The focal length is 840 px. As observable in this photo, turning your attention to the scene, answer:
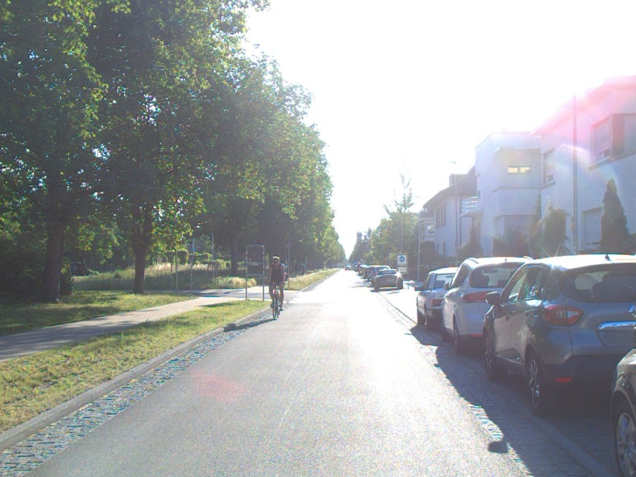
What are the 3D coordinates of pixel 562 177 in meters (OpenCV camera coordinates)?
(10.73, -2.55, 37.22)

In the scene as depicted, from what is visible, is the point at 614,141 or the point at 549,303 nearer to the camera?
the point at 549,303

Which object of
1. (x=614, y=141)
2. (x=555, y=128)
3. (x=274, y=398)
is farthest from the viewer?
(x=555, y=128)

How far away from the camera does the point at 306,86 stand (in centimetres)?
3347

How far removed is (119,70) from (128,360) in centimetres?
1225

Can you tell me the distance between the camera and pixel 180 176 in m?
34.2

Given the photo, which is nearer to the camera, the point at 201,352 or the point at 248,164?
the point at 201,352

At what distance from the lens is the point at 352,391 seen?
10016 mm

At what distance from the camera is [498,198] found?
52196 mm

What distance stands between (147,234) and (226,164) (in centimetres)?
529

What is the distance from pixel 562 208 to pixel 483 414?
2530 centimetres

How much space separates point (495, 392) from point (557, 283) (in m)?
2.04

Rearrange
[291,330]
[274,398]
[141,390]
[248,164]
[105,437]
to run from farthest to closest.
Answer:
[248,164], [291,330], [141,390], [274,398], [105,437]

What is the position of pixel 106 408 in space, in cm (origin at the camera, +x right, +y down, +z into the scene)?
(-231, 176, 901)

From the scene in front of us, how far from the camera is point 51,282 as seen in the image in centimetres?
2485

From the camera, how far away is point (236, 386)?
408 inches

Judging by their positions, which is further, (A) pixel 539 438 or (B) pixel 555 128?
(B) pixel 555 128

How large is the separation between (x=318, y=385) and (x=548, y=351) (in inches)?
121

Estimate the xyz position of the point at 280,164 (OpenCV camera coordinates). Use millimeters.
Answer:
(-1506, -2771, 33046)

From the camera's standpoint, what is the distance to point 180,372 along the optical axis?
38.7 feet

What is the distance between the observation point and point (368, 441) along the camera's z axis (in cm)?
709

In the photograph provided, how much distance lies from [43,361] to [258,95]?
22.5 meters

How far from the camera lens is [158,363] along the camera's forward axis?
12.9 m
